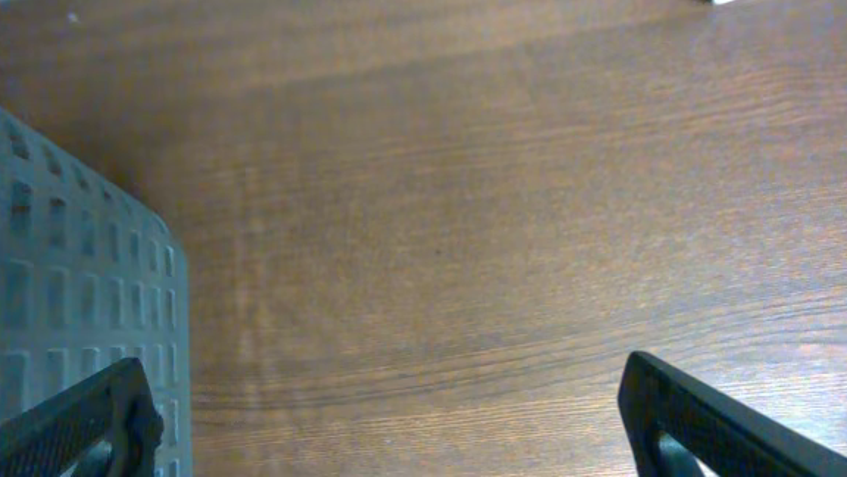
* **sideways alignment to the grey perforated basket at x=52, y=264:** left 155 millimeters
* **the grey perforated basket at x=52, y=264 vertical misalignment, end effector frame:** down 45 millimeters
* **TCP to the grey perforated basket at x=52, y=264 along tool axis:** 114 millimeters
